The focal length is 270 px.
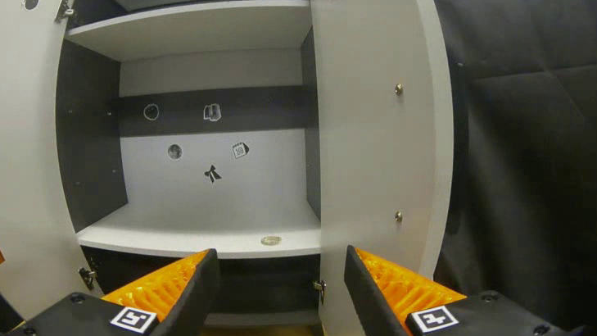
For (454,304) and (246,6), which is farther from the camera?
(246,6)

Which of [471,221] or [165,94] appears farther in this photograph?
[471,221]

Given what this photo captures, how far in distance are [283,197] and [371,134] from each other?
504mm

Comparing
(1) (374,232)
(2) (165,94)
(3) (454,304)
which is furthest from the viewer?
(2) (165,94)

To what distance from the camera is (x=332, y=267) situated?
0.333 m

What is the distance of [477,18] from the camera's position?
64.2 cm

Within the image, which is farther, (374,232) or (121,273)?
(121,273)

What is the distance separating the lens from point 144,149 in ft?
1.956

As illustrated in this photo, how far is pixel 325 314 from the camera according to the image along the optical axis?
380 mm

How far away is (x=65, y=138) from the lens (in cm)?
33.8

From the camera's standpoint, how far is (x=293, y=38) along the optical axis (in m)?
0.538

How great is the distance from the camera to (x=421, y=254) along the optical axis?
0.134 metres

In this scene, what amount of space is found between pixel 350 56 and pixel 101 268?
1.943 ft

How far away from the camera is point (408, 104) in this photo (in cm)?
14.1

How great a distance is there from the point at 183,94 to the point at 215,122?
122mm

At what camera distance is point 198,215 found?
54.0 cm

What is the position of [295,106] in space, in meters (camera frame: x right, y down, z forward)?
(-0.007, -0.178, 0.645)

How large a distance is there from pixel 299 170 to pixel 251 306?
393 millimetres

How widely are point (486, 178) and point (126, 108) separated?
117.5 cm

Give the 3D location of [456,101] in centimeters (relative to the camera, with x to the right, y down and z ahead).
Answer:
(63.0, -27.8, 86.4)

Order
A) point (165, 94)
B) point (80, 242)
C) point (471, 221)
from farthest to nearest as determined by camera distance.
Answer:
point (471, 221), point (165, 94), point (80, 242)

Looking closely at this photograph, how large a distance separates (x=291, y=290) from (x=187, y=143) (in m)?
0.473

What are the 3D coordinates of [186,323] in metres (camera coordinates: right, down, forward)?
(-0.045, 0.075, 0.084)
